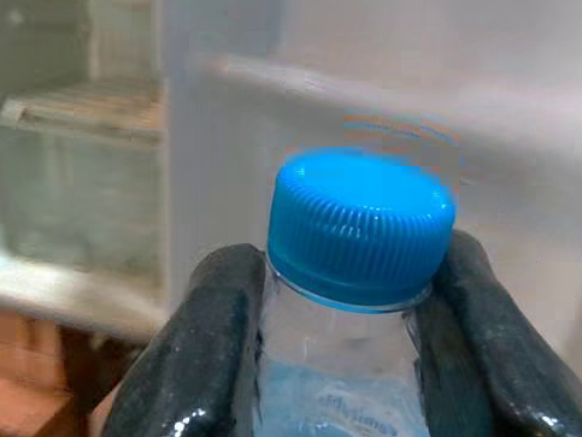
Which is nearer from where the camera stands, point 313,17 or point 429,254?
point 429,254

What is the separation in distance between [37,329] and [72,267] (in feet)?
0.343

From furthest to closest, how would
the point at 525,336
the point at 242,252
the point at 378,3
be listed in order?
the point at 378,3 → the point at 242,252 → the point at 525,336

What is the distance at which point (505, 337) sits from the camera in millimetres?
62

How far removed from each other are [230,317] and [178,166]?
0.336m

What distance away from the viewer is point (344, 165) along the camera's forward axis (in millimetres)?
83

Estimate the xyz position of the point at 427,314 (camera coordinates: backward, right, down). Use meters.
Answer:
(-0.078, 0.022, 0.016)

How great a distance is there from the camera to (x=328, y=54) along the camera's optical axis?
0.350 meters

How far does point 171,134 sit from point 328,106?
145 millimetres

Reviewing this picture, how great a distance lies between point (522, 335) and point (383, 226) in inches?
0.92

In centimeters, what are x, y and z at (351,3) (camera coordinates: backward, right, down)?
(-33.1, 4.1, -14.5)

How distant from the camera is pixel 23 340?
29.77 inches

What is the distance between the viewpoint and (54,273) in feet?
2.494

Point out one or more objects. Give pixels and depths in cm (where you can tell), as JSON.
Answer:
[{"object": "ridged bright blue cap", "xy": [360, 228], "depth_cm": 6.8}, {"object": "clear plastic water bottle", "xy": [350, 412]}]

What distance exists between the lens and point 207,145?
379 millimetres

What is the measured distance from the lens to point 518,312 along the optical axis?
0.222 feet

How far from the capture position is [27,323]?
0.740m

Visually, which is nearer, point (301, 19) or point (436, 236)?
point (436, 236)
